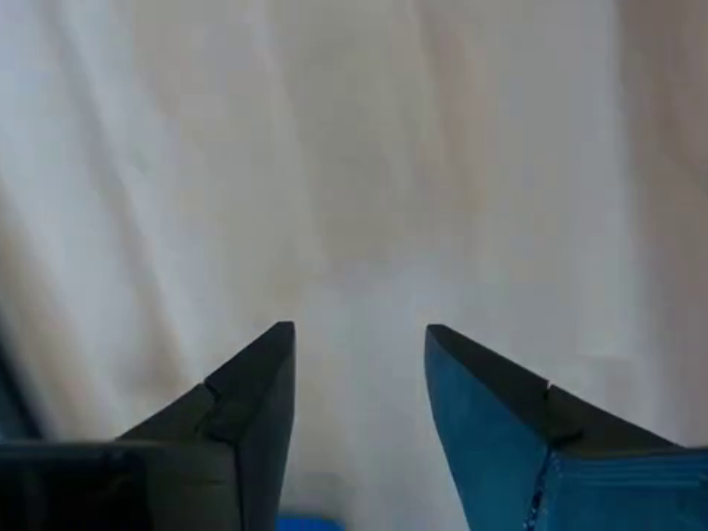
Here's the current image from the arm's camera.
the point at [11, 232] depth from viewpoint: 242mm
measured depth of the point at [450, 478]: 265mm
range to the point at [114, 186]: 230mm
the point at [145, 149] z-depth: 223mm
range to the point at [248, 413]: 64mm
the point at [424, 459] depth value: 263mm
